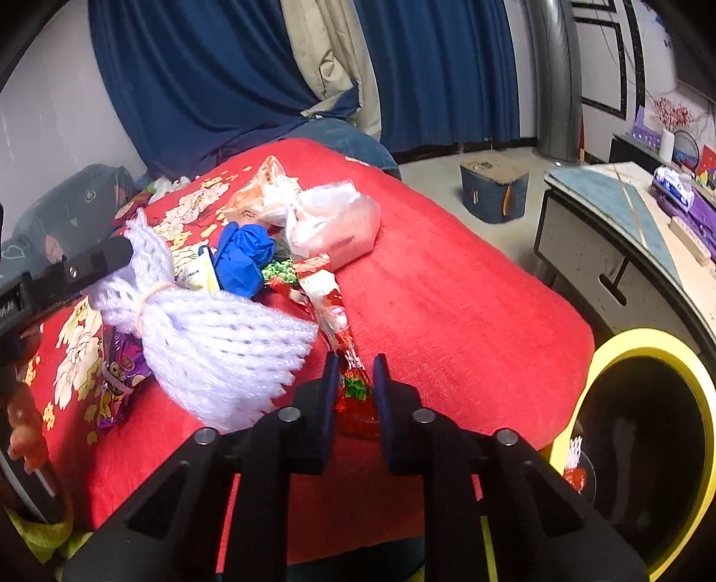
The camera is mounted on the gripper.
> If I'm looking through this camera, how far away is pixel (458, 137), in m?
1.644m
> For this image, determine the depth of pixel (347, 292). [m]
0.182m
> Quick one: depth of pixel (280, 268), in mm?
190mm
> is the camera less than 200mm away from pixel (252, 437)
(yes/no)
yes
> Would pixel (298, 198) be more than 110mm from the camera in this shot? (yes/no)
yes
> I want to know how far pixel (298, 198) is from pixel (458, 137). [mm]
1943mm
